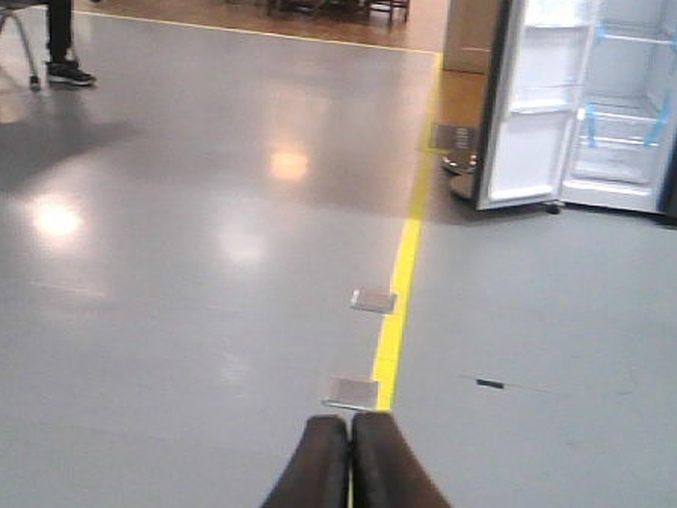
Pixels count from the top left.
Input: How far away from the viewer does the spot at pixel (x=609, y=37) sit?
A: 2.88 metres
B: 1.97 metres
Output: A
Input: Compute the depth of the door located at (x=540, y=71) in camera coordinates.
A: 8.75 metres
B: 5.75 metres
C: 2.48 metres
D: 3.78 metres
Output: C
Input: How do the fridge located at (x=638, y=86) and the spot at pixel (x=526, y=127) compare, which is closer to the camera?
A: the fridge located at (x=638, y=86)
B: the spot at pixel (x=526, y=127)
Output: B
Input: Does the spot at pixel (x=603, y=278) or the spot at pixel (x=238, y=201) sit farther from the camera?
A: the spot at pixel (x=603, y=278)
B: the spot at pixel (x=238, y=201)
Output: B
